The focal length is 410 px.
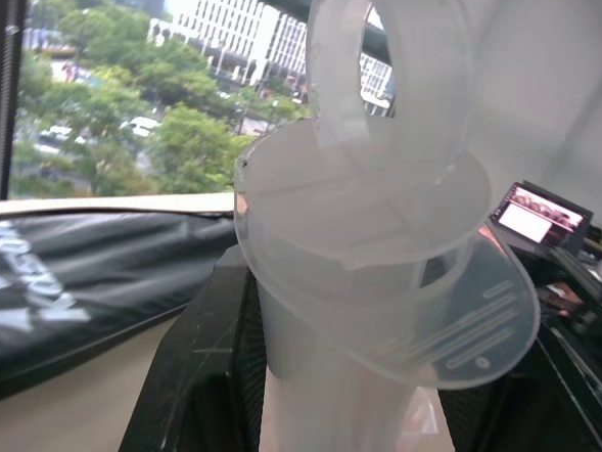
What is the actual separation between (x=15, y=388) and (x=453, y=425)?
0.959ft

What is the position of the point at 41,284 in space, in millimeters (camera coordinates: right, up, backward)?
(-196, -45, -306)

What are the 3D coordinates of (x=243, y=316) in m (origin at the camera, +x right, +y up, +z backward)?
(-0.009, -0.015, -0.065)

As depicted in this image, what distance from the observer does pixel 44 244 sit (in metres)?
0.34

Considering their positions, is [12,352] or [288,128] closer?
[288,128]

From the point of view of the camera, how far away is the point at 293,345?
2.79 inches

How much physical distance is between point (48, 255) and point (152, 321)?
0.10 meters

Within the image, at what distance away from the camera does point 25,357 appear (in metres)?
0.26

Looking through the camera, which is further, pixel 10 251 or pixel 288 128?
pixel 10 251

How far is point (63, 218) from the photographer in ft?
1.24

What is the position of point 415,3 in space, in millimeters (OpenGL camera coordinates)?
(19, 37, -67)

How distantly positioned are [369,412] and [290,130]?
0.186ft

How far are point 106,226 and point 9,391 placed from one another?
0.18 meters

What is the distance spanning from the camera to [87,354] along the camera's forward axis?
0.984ft

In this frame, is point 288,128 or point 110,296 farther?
point 110,296

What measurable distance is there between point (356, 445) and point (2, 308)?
28.9 cm

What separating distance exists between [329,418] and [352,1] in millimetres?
77

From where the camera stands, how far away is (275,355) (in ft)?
0.26

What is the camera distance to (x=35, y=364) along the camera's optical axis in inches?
10.53

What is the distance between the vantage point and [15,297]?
0.943 feet

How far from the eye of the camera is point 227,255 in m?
0.08
